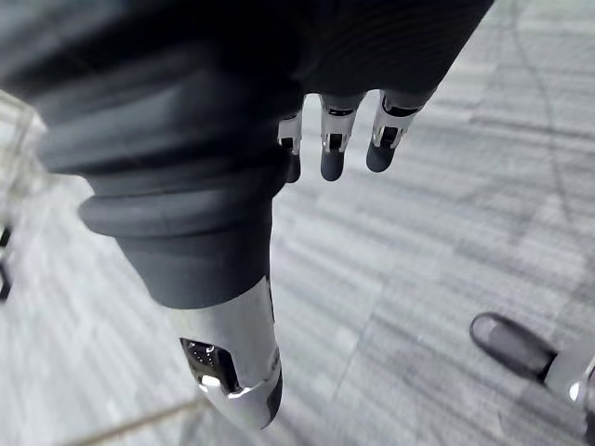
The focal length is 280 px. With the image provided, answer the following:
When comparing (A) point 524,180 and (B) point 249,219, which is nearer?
(B) point 249,219

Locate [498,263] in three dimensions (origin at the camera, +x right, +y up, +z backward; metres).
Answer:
(0.388, -0.056, -0.522)

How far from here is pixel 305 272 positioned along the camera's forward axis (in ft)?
2.350

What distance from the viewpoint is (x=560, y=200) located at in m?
0.493

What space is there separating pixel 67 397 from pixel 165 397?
0.692 m

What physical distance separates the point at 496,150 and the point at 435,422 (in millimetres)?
533

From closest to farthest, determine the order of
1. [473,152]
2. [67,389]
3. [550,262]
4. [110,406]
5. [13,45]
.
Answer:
[13,45] < [550,262] < [473,152] < [110,406] < [67,389]

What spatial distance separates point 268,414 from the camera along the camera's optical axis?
83 mm

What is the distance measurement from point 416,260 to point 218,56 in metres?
0.615

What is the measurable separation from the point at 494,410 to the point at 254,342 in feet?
2.013

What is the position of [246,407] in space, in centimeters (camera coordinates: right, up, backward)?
(-1.2, -4.7, -7.6)

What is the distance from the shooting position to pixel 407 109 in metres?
0.114

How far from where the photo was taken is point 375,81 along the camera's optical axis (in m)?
0.071

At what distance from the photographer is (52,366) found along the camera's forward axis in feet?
4.377

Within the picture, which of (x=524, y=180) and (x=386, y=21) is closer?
(x=386, y=21)

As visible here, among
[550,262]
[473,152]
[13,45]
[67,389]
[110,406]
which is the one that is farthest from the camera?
[67,389]

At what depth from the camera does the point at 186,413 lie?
0.819 metres

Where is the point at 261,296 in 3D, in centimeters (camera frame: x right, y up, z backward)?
(-0.7, -1.5, -6.7)

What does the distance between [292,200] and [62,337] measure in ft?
4.488

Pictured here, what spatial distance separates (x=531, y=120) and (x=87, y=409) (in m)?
1.663

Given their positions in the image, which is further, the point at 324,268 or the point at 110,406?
the point at 110,406

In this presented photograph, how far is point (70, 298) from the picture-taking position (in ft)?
4.528

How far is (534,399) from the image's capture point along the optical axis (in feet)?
1.500
